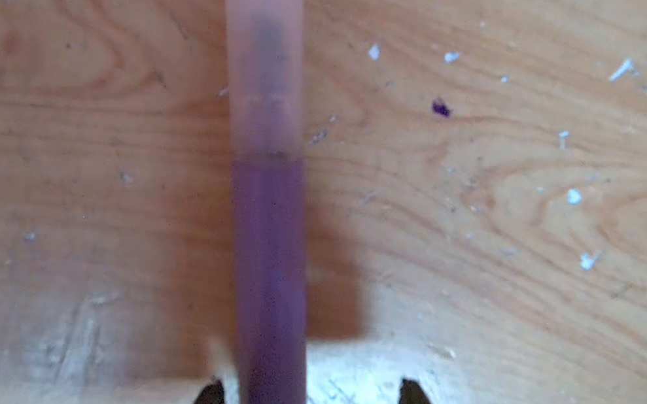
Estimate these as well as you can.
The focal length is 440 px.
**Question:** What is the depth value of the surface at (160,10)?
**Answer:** 8.7 cm

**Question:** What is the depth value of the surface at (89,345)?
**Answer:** 10.1 cm

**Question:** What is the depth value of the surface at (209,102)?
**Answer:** 9.3 cm

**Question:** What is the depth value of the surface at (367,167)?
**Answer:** 10.4 cm

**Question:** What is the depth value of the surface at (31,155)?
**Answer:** 8.8 cm

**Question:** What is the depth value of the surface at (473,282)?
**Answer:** 11.8 cm

